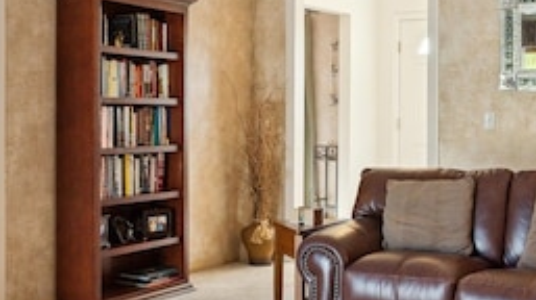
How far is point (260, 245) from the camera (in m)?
6.488
